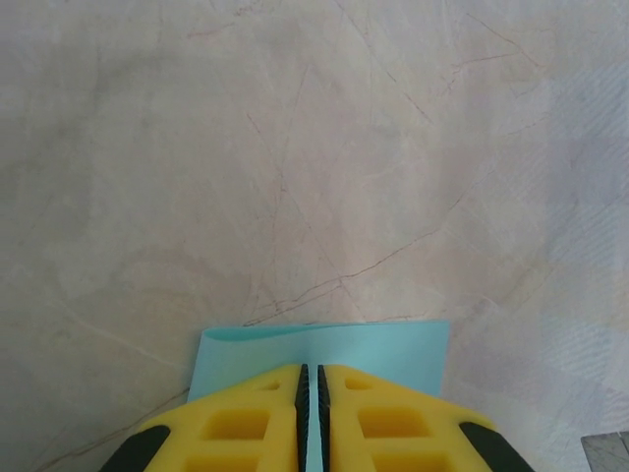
Distance of pixel (356,278) from the lens (centimetres)? Tell me briefly.

Close to 10.4 cm.

When you look at this photo, can you tell me which of the two, pixel (602,444) or pixel (131,91), is positioned farther away from the camera that took it? Tell me briefly.

Looks like pixel (602,444).

Is pixel (388,176) at less than 6.9 cm from the camera?

no

